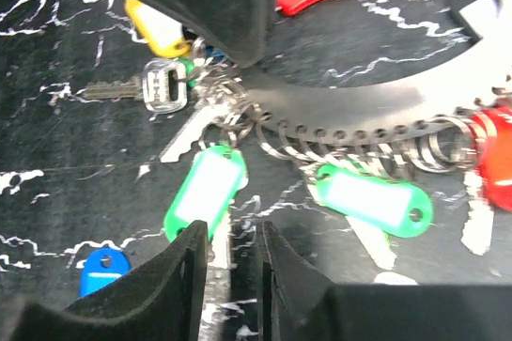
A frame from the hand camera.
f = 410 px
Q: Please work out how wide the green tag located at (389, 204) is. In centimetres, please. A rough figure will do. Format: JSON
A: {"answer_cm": 2}
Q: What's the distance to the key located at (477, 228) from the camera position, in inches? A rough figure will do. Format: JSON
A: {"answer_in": 6}
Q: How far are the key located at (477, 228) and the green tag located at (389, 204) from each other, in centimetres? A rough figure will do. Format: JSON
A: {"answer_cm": 4}
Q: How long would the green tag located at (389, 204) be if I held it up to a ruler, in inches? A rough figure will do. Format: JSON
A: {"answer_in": 2}
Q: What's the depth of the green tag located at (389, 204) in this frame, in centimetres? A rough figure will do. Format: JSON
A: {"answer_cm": 16}
